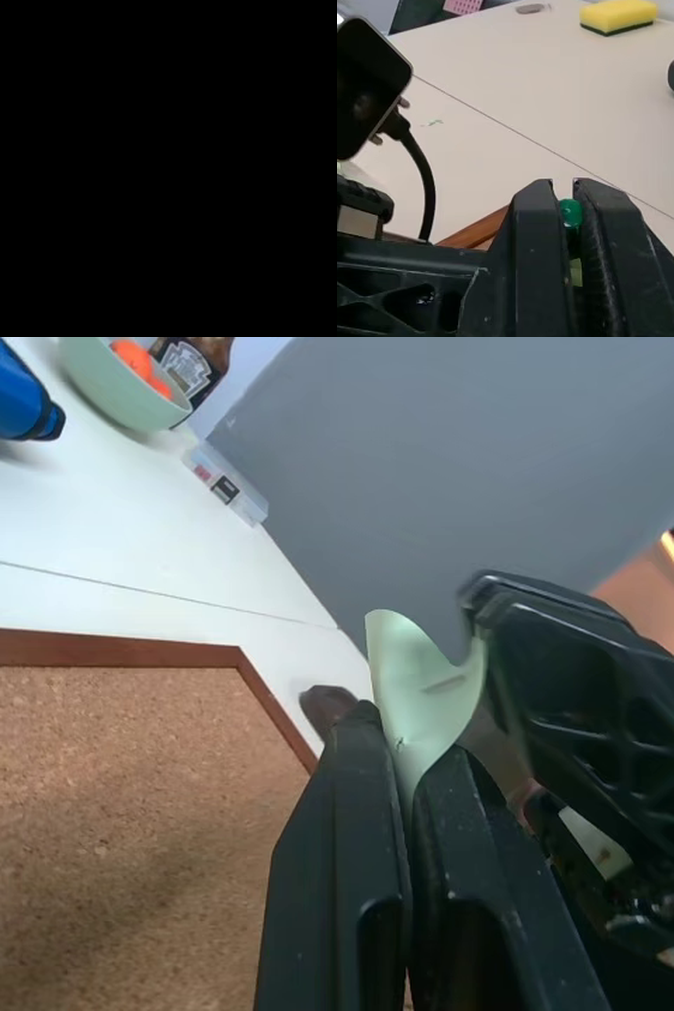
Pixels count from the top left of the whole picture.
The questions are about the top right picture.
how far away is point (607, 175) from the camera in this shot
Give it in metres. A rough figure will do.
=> Somewhere near 0.39 metres.
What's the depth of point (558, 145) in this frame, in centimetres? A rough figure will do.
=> Roughly 44 centimetres from the viewpoint.
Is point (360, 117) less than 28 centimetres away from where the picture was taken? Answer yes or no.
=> yes
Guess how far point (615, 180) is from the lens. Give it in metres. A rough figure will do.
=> It's about 0.38 metres away.
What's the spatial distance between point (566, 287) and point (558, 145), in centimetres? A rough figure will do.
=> 38 centimetres
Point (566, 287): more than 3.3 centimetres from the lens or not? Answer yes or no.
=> yes
